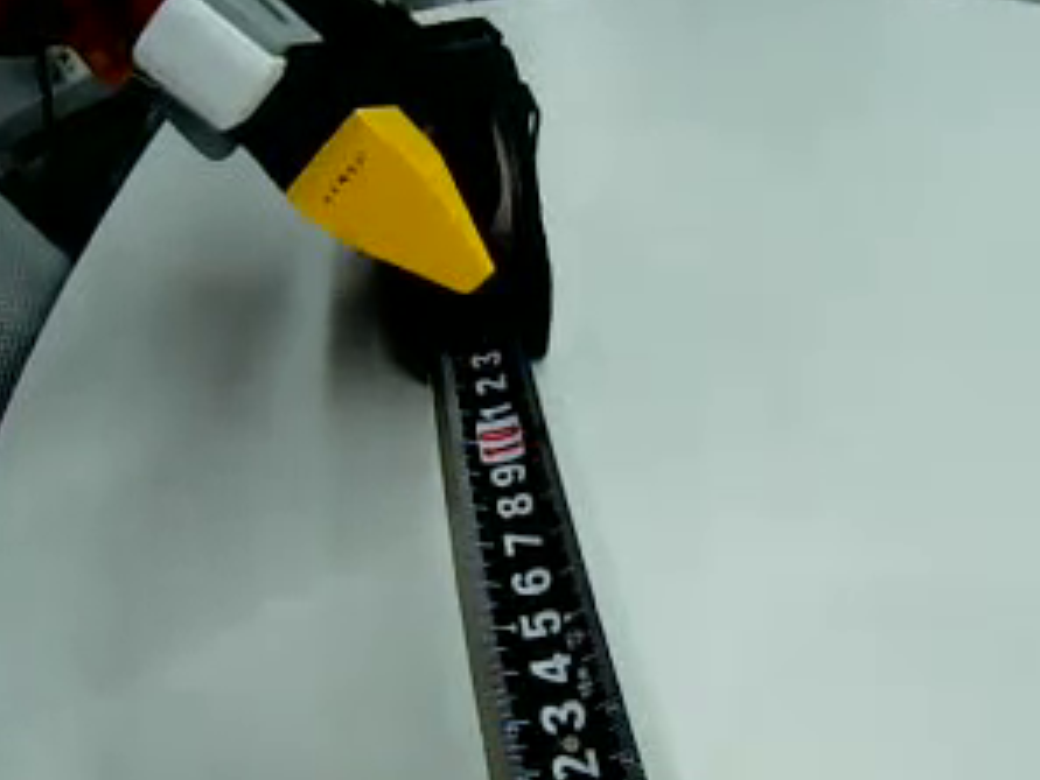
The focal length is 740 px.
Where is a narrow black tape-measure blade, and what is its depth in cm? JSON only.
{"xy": [562, 739], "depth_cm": 12.1}
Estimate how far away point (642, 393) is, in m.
0.202
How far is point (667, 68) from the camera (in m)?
0.363
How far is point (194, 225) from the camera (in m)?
0.287
